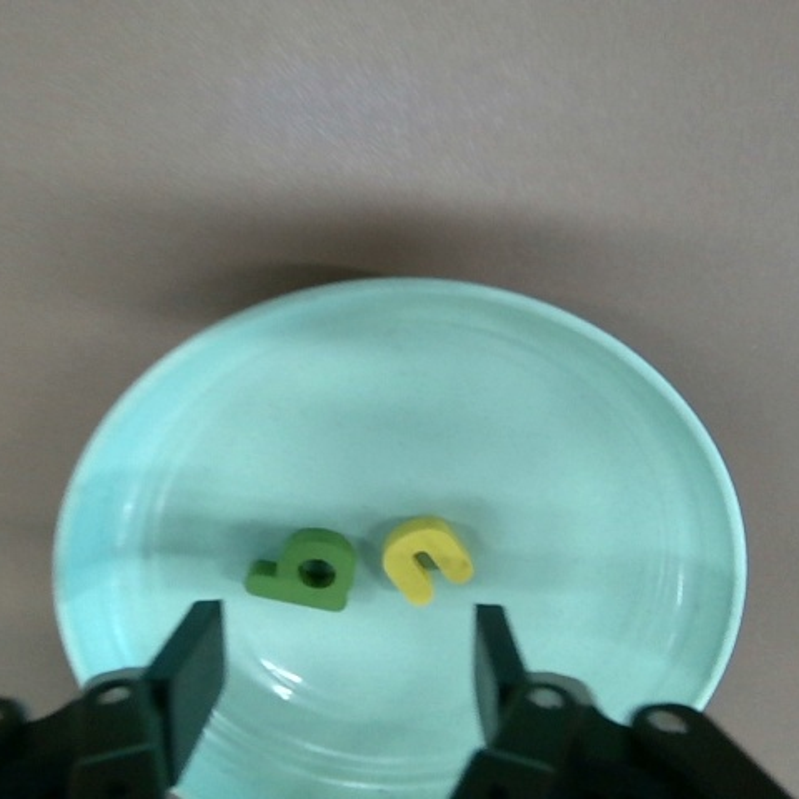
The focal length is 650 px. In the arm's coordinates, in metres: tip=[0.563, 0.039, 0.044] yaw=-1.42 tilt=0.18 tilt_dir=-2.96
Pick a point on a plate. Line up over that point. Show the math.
Plate: pixel (352, 408)
Going straight down, the gripper lands at: (357, 572)
Offset right in the picture ≈ 0.001 m
Offset up in the picture ≈ 0.050 m
Picture right, in the arm's axes = (cos(yaw), sin(yaw)) = (cos(-1.42), sin(-1.42)) = (0.150, -0.989)
Picture up, in the arm's axes = (-sin(yaw), cos(yaw)) = (0.989, 0.150)
Move = offset right * picture right + offset up * picture up = 0.001 * (0.150, -0.989) + 0.050 * (0.989, 0.150) = (0.050, 0.007) m
New position = tip + move = (0.563, 0.039) + (0.050, 0.007) = (0.613, 0.046) m
Length of the move = sqrt(0.050^2 + 0.007^2) = 0.050 m
Already lined up (within 0.02 m)? 0.050 >= 0.02, so no
